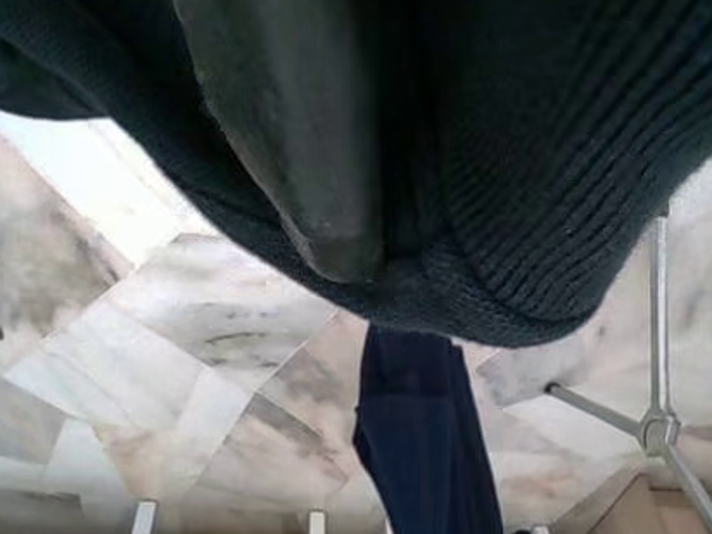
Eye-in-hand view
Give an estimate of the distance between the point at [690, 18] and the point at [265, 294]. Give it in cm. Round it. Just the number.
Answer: 115
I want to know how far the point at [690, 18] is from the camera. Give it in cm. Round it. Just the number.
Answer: 7
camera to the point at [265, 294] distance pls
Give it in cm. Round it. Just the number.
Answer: 120
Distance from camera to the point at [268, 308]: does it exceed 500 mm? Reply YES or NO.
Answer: YES
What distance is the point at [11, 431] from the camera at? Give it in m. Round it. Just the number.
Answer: 1.41
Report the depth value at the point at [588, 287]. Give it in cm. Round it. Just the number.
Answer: 8
